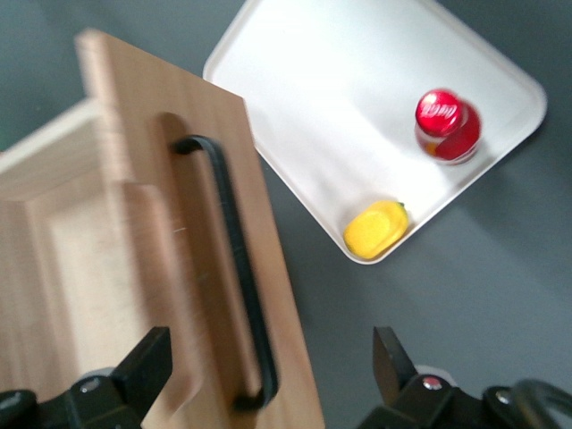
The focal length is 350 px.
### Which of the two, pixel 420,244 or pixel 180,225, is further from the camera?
Pixel 420,244

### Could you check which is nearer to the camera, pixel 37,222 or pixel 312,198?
Pixel 37,222

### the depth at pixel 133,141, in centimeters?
About 17.0 cm

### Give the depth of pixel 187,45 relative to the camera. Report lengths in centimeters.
About 54.5 cm

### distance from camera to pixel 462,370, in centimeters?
About 40.0 cm

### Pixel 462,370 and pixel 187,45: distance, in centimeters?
About 60.1 cm

